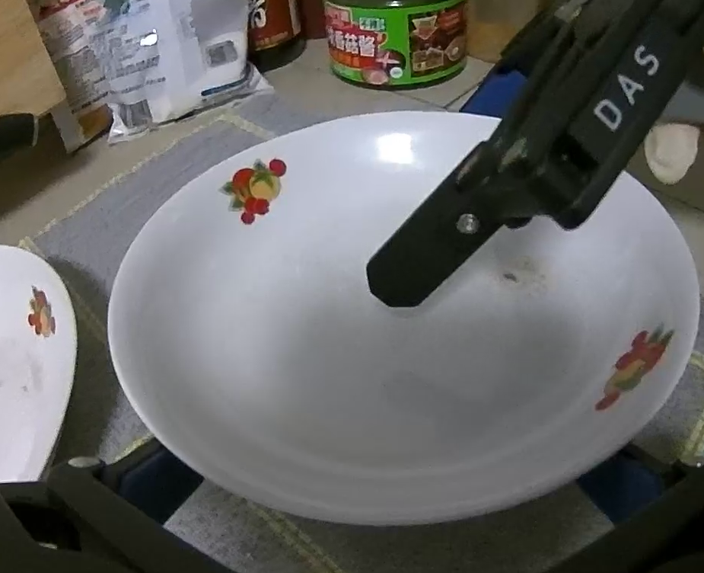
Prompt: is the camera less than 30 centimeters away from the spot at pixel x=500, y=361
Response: yes

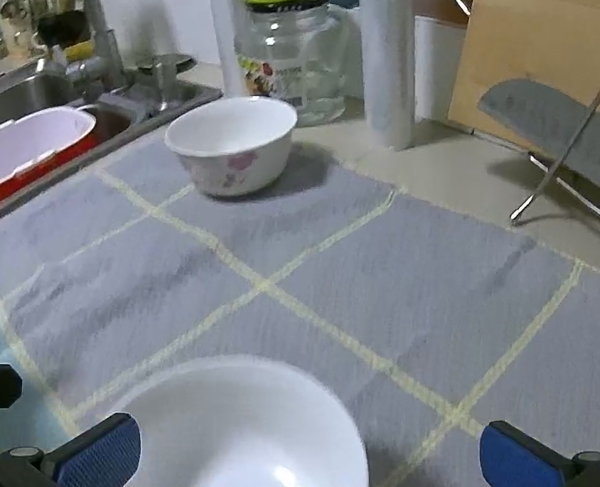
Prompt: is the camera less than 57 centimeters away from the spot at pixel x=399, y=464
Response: yes

